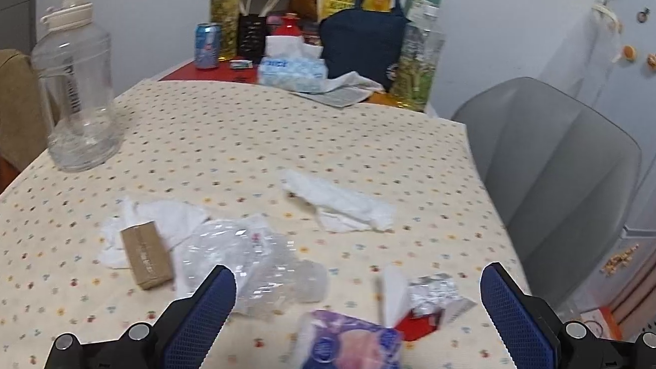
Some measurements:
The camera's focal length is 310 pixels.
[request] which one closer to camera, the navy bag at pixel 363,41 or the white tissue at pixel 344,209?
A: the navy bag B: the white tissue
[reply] B
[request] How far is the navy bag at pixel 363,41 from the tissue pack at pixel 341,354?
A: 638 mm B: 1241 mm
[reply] A
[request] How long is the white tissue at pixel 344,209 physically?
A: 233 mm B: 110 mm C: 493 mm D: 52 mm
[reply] B
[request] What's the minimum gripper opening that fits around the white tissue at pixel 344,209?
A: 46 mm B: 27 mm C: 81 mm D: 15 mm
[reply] A
